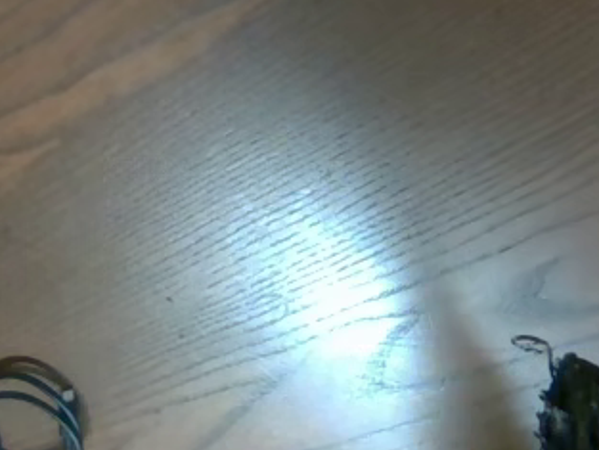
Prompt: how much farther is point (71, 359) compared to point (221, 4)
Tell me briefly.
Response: Just about 8.7 cm.

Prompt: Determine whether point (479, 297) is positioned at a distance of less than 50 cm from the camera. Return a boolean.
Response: True

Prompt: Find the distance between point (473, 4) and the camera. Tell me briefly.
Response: Maybe 27.9 cm.

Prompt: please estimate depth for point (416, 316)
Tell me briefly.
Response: The camera is 35.2 cm from point (416, 316).

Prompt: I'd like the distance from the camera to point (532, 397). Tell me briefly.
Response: 37.8 cm, roughly.

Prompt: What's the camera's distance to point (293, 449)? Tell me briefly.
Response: The depth is 39.5 cm.

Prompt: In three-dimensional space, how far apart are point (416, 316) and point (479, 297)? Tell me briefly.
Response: Somewhere around 3.4 cm.

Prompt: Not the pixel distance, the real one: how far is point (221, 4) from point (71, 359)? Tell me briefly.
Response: Roughly 22.4 cm.

